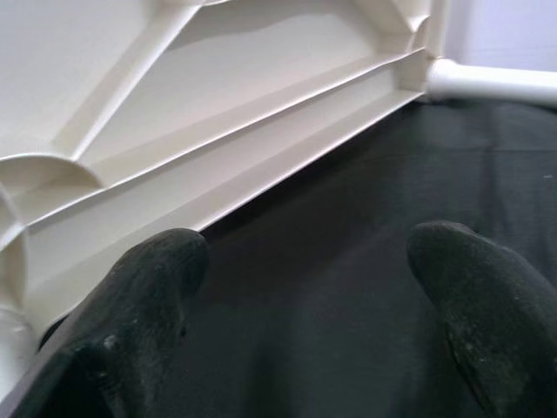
What's the distance from my viewpoint to point column 266, row 307? -> approximately 18.5 centimeters
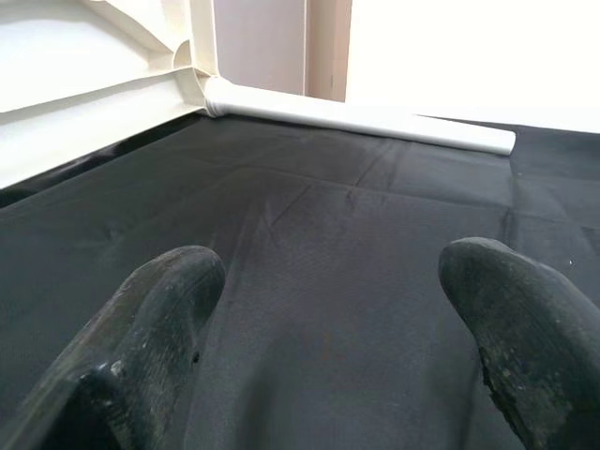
What's the distance from my viewpoint to point column 36, row 213? -> approximately 25.0 centimeters
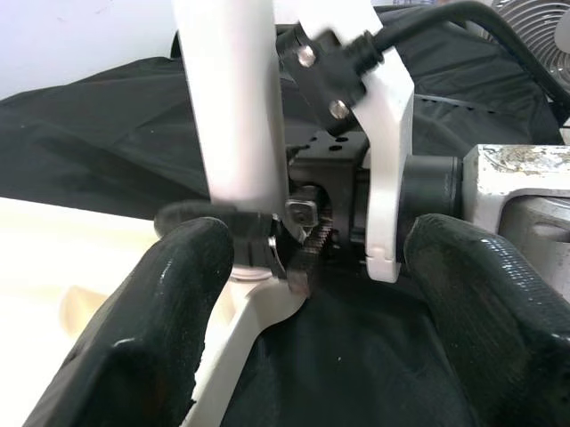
What's the distance from my viewpoint to point column 448, row 221? -> approximately 8.5 centimeters
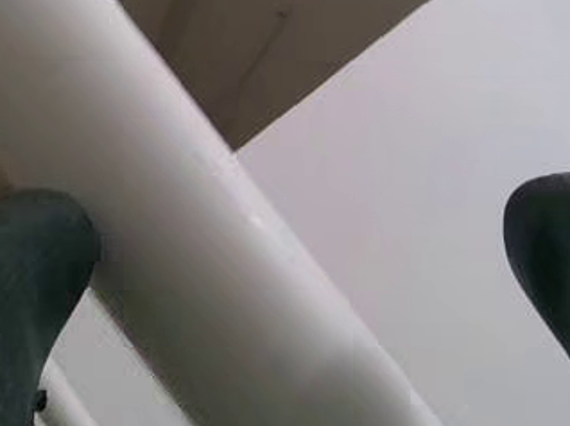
What's the distance from my viewpoint to point column 506, row 86? -> approximately 86.1 centimeters
